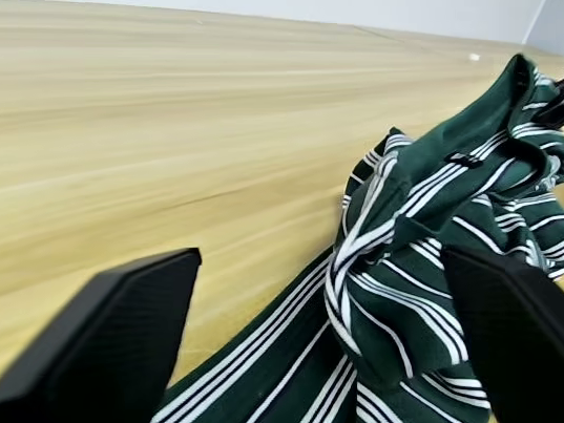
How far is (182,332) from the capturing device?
84mm

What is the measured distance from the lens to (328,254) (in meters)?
0.190

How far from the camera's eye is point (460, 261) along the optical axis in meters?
0.081

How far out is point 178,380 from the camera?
11.8cm

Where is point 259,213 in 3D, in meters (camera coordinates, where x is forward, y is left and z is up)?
(0.213, 0.015, -0.002)

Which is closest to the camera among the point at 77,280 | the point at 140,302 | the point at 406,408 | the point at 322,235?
the point at 140,302

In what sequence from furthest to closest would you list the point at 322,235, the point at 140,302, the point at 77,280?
the point at 322,235 > the point at 77,280 > the point at 140,302

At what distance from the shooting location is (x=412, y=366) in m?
0.117

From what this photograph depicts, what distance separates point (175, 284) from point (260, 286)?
0.083 metres

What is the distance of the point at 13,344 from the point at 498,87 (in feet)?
0.943

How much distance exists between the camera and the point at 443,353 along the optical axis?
112mm

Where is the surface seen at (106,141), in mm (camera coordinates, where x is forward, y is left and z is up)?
(260, 136, 54)

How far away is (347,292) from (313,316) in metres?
0.027

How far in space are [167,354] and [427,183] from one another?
15.7cm

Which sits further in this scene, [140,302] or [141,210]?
[141,210]

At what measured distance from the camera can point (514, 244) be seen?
0.555ft

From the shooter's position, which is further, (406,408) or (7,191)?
(7,191)

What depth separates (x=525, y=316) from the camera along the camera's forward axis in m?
0.057

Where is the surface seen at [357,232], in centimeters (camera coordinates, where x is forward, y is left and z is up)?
(13.4, -3.2, -0.9)

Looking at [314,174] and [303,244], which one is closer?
[303,244]

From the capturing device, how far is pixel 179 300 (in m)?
0.084

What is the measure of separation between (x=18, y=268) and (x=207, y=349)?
10.0 cm

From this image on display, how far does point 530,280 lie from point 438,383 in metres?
0.081
